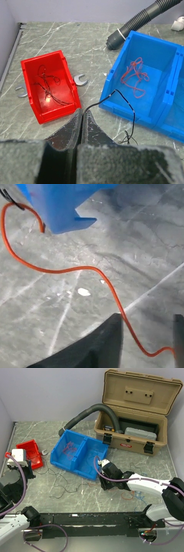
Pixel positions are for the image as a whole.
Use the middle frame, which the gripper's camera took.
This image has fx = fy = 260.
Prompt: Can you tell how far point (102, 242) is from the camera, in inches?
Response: 6.6 in

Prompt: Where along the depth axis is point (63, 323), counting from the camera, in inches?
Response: 7.5 in

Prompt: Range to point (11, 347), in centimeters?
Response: 21.3 cm

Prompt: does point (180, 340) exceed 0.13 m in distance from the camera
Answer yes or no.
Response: no

